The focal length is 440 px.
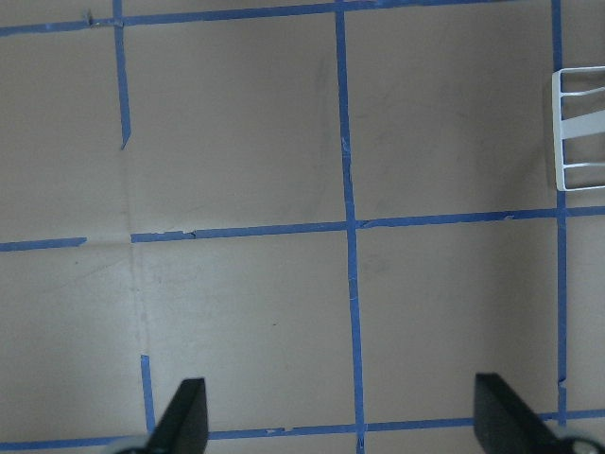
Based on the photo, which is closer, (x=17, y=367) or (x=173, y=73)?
(x=173, y=73)

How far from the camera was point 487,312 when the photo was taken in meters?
0.510

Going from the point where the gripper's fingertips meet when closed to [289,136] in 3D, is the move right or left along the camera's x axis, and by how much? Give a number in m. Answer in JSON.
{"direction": "left", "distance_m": 0.028}

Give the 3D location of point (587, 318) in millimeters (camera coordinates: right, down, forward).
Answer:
(331, 104, 511)

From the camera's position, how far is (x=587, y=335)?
1.682 ft

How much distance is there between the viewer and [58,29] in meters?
0.476

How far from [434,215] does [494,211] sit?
0.069 metres

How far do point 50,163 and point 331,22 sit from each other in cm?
34.9

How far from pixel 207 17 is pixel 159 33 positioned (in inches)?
2.18

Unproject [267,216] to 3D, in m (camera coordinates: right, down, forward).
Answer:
(-0.041, -0.015, 0.498)

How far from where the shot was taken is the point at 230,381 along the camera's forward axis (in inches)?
20.39

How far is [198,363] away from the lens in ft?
1.691

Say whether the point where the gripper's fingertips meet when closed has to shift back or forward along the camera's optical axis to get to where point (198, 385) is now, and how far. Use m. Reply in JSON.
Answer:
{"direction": "back", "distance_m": 0.020}

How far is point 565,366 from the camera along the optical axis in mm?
516

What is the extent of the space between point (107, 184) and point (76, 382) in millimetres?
237

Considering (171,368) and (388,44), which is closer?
(388,44)

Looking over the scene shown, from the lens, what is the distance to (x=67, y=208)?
49.7 centimetres

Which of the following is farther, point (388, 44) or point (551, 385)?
point (551, 385)

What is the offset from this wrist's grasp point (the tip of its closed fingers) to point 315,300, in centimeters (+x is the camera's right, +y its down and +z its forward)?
(0.1, 2.5, 34.8)

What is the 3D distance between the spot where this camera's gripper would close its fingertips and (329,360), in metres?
0.369

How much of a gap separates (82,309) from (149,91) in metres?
0.262

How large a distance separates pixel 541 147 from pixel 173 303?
0.453m

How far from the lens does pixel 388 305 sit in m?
0.509

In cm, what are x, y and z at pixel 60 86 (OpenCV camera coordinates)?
(-26.8, -15.7, 48.3)

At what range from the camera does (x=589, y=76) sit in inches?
18.93
